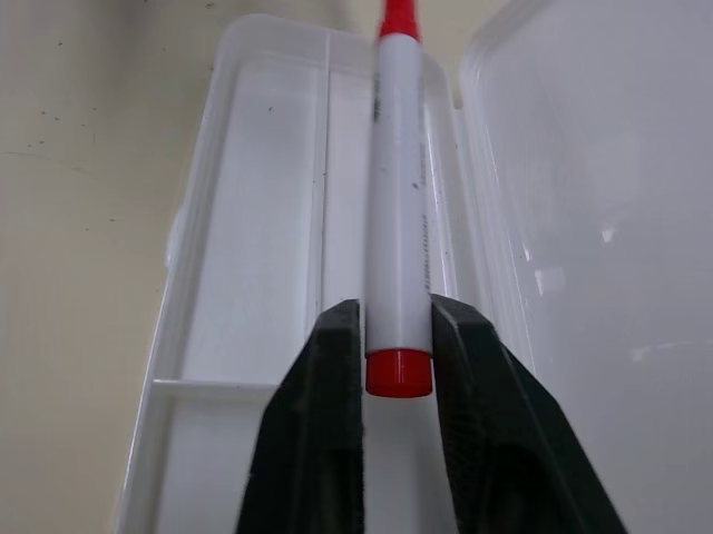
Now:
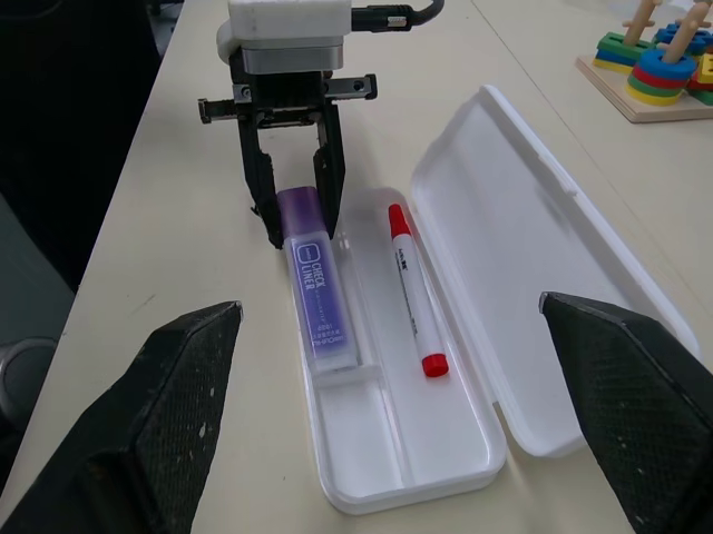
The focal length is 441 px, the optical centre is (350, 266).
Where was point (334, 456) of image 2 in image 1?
out of view
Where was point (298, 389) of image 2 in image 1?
[127, 392]
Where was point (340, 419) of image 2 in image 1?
[196, 474]
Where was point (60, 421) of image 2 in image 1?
out of view
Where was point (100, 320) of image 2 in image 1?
out of view
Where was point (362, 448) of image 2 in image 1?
out of view
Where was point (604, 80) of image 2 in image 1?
out of view
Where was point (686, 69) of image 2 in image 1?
out of view
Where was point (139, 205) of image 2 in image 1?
out of view
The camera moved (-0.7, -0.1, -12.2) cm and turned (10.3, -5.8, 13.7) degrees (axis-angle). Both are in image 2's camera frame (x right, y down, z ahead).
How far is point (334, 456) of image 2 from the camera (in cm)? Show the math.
Match in image 1: out of view, so can't triangulate
Depth: about 20.8 cm
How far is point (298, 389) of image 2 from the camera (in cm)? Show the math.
Match in image 1: (127, 392)
Lens distortion: small
Without the rotation = (127, 392) rotated by (-10.3, 5.8, -13.7) degrees = (211, 523)
Disparity in y = 523 - 389 = 134 px
Pixels from centre = 523 - 266 = 257 px
Depth = (focal length * move down - pixels from centre * move ahead) / disparity = (441 * (-0.1) - 257 * (-12.2)) / 134 = (-44.1 - (-3135.4)) / 134 = 3091.3 / 134 = 23.1 cm
